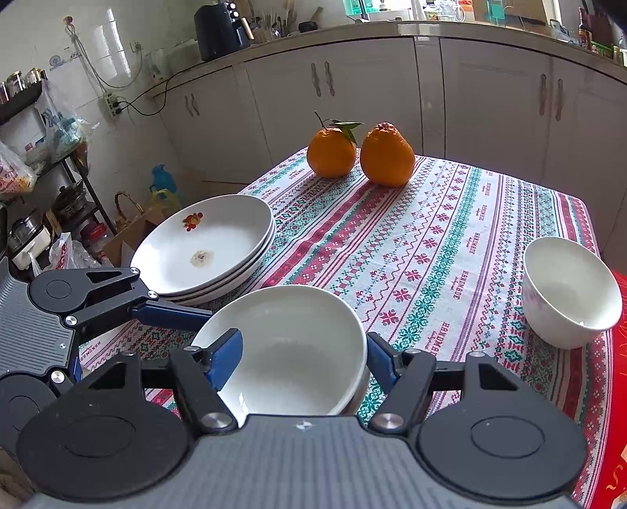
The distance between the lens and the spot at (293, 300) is 17.9 centimetres.
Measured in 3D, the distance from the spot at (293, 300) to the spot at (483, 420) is 13.8 centimetres.
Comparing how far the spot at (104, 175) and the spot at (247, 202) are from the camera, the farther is the spot at (104, 175).
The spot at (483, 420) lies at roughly 5.0 centimetres from the camera.
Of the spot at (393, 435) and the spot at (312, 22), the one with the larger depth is the spot at (312, 22).
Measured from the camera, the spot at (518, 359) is 18.3 centimetres away.
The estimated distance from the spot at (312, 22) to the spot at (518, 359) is 169.0 centimetres.
